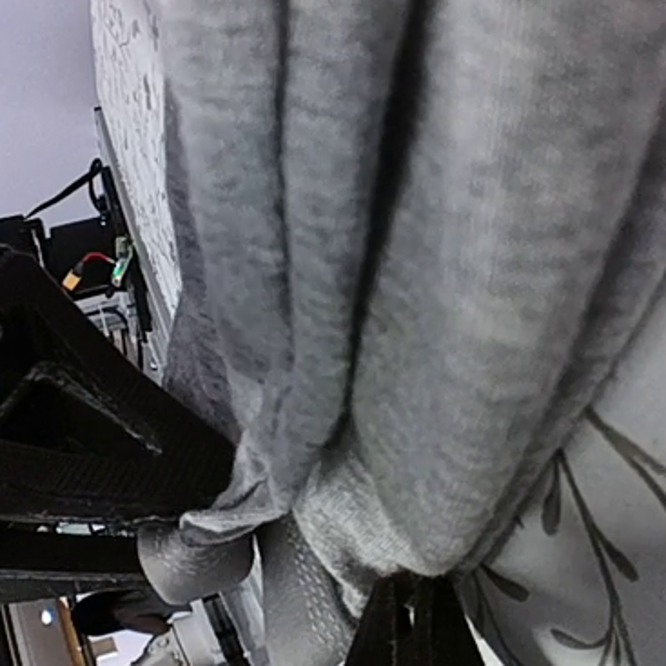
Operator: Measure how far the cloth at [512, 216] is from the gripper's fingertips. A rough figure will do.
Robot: About 8 centimeters
